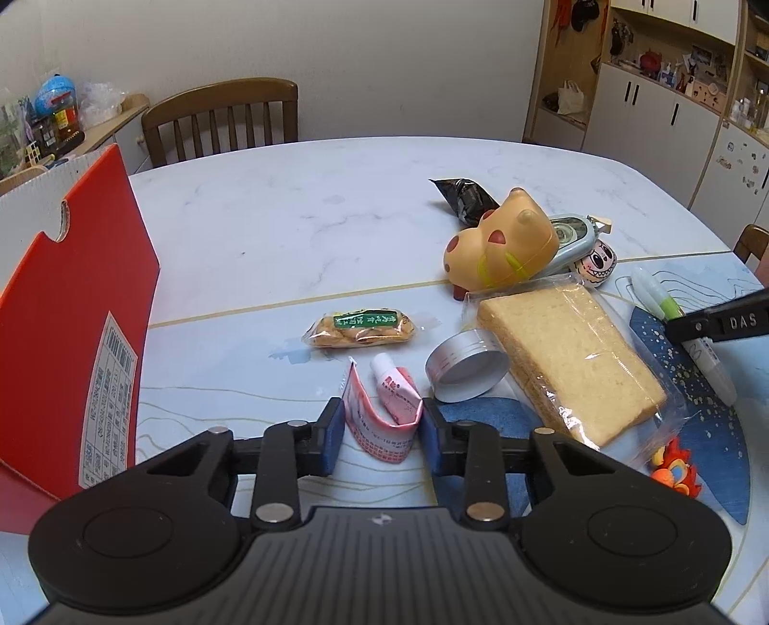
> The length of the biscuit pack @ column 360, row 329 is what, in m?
Roughly 0.059 m.
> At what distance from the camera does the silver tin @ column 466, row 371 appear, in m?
0.160 m or so.
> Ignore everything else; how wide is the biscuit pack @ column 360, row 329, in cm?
It's about 1.9 cm across.
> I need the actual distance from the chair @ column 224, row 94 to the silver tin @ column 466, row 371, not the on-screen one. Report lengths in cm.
Looks like 100.3 cm.
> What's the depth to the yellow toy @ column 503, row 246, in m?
It's about 0.190 m away.
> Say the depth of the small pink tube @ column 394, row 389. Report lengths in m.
The depth is 0.146 m.
